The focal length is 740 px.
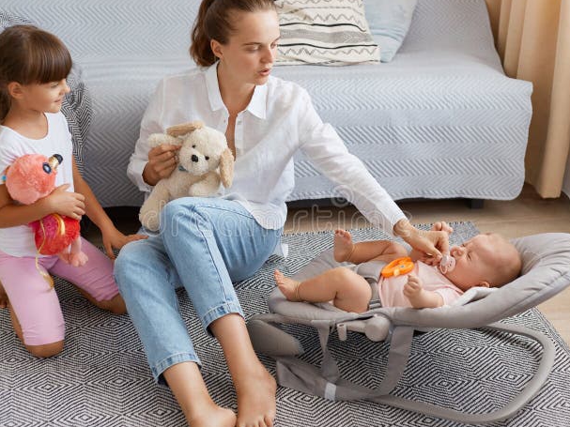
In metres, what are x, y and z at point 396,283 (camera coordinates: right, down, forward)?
(0.25, 0.16, 1.68)

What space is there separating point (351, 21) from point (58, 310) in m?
1.44

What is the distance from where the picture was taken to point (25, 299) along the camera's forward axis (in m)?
1.75

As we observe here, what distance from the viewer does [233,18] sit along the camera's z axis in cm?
167

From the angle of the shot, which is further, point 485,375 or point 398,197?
point 398,197

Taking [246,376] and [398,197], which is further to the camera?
[398,197]

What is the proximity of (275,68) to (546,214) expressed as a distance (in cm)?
103

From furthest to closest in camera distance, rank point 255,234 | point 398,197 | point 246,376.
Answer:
point 398,197
point 255,234
point 246,376

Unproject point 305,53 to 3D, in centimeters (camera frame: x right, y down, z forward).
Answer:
(7, -55, 254)

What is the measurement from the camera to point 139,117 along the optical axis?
7.27ft

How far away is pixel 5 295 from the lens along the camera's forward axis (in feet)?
6.44

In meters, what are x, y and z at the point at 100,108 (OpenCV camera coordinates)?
(-0.55, -0.31, 2.20)

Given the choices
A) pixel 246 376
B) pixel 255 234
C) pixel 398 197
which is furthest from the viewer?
pixel 398 197

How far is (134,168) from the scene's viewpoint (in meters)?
1.92

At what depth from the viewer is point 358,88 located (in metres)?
2.29

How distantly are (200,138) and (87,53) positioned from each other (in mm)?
1122

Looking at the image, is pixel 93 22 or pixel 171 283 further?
pixel 93 22

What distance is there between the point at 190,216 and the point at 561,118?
1.33m

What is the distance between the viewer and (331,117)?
2253 mm

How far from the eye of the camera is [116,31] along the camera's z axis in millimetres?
2656

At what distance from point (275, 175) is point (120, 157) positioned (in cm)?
60

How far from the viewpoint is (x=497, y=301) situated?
1.44m

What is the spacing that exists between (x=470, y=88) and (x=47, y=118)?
129cm
